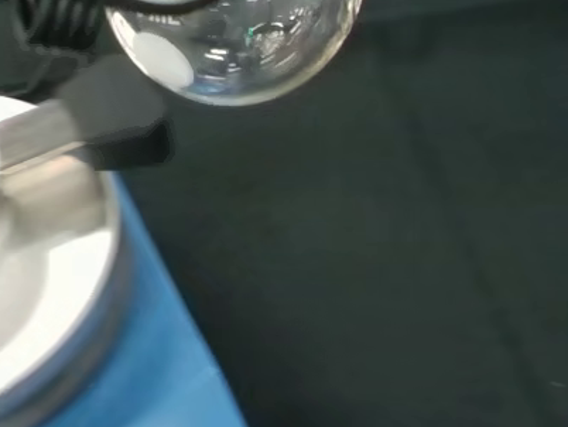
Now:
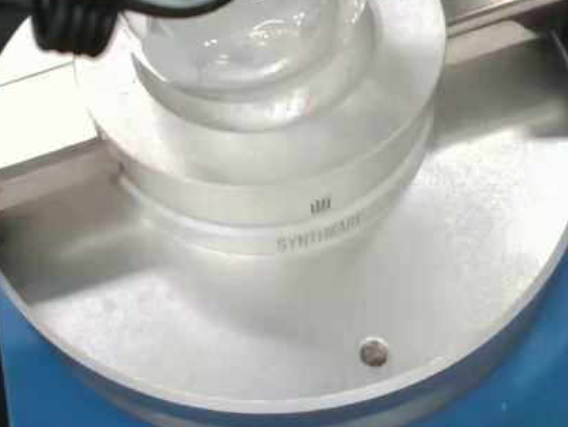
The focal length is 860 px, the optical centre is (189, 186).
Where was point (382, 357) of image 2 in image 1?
out of view
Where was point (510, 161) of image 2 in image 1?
[62, 252]
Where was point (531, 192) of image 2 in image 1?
[72, 270]
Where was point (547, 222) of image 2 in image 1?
[79, 288]
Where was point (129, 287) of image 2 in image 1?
out of view
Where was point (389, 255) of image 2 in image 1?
out of view
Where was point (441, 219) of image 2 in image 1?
[12, 295]
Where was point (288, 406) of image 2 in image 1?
out of view
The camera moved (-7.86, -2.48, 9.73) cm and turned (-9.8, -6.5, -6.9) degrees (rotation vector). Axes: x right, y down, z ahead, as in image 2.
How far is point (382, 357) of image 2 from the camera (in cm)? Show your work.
In image 1: out of view, so can't triangulate
Estimated depth ≈ 16.9 cm
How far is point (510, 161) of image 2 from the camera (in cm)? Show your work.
In image 1: (62, 252)
Lens distortion: small
Without the rotation = (62, 252) rotated by (9.8, 6.5, 6.9) degrees = (162, 95)
Shift in x = 162 - 510 = -348 px
Pixels from centre = 162 - 189 = -27 px
Depth = (focal length × move right - pixels from centre × move ahead) / shift = (860 × (-7.86) - (-27) × 9.73) / (-348) = (-6759.6 - (-262.71)) / (-348) = -6496.89 / (-348) = 18.7 cm
